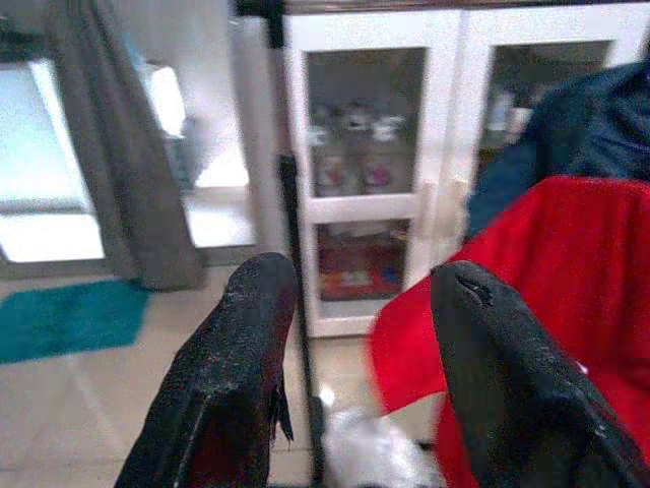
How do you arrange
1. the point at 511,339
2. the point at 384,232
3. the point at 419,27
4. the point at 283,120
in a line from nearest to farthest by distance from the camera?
the point at 511,339
the point at 283,120
the point at 419,27
the point at 384,232

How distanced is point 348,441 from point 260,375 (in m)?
0.885

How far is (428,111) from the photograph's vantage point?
0.824m

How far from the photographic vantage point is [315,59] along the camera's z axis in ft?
2.539

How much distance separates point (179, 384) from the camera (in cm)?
6.0

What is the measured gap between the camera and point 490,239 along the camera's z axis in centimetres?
37.5

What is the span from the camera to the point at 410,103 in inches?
33.64

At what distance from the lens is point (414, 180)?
2.975 ft

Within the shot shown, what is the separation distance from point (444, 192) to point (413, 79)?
252 mm

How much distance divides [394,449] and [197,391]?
88.4 centimetres

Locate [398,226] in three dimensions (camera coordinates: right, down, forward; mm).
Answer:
(167, -44, 1006)

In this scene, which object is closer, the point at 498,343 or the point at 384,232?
the point at 498,343

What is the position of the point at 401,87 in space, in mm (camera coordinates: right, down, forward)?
(146, -319, 838)

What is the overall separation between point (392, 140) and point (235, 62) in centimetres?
44.5

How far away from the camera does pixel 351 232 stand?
3.352ft

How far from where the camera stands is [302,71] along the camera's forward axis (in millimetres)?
757

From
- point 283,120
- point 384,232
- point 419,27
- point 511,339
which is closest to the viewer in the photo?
point 511,339

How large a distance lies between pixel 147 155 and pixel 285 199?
68.5cm

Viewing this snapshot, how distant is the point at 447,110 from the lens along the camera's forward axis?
2.707 feet

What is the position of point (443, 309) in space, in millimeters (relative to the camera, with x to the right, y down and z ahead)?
(25, 15, 92)

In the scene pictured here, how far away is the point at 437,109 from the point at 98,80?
74.8 cm

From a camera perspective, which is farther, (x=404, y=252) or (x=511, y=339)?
(x=404, y=252)

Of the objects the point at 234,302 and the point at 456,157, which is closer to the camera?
the point at 234,302
